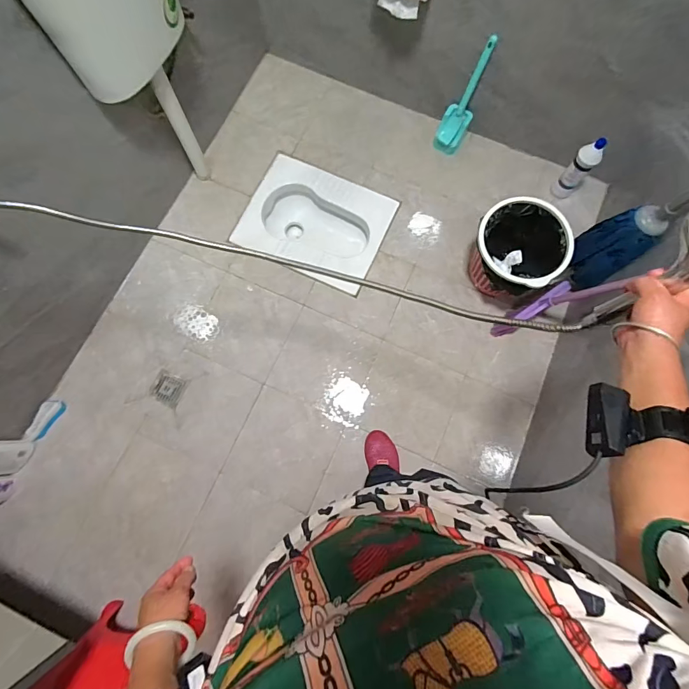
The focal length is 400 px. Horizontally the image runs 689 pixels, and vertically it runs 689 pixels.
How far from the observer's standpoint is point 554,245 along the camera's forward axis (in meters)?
1.208

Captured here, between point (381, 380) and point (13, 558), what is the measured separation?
1249 mm

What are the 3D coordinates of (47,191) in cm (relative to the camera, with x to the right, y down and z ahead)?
(-79.0, -40.8, 105.8)

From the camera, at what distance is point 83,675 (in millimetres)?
1028

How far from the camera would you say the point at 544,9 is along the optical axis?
1.098 metres

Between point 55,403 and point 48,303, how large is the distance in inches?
13.87

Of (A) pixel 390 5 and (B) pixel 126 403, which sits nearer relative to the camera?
(A) pixel 390 5

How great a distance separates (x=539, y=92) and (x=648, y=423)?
4.470 feet

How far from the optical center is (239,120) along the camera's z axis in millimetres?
1569

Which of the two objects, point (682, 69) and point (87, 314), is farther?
point (87, 314)

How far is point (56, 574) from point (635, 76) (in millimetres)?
2253

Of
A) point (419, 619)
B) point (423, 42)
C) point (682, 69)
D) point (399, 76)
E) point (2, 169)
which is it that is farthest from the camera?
point (399, 76)

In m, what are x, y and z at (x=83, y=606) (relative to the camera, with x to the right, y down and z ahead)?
(-0.760, 0.760, 1.227)

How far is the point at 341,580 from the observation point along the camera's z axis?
11.66 inches

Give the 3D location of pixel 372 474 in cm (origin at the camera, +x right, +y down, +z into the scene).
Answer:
(8.5, 39.5, 125.3)

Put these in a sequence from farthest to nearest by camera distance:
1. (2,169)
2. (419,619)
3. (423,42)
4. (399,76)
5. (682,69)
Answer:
(399,76) → (423,42) → (682,69) → (2,169) → (419,619)

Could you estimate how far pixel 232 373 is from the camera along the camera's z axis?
1.413m

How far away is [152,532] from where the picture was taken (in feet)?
4.244

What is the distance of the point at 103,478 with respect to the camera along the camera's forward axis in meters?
1.369

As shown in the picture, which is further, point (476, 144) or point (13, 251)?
point (476, 144)

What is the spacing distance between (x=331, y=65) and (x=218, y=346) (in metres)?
1.216

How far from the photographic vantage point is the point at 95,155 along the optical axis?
113.6 cm

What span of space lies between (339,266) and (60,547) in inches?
50.12
